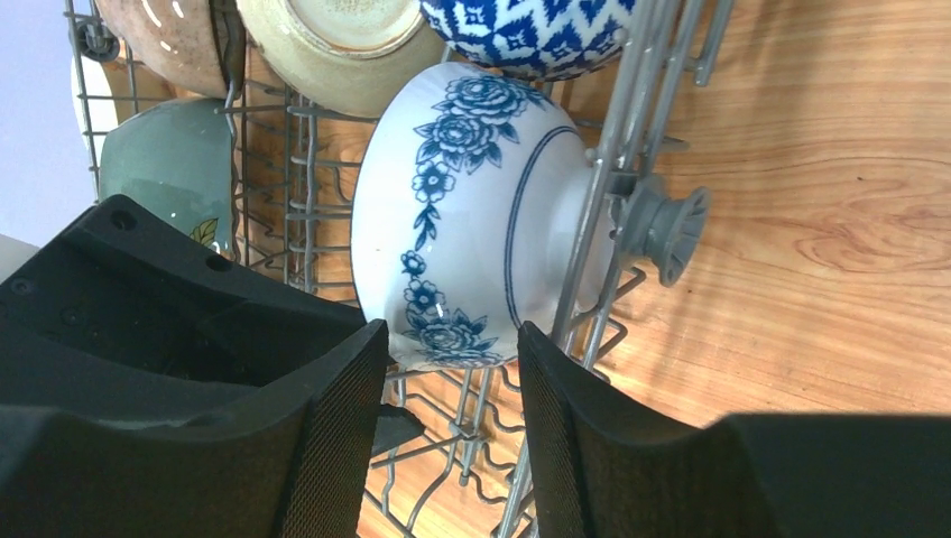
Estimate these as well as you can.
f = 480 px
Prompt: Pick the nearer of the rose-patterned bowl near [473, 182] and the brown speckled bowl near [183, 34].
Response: The rose-patterned bowl

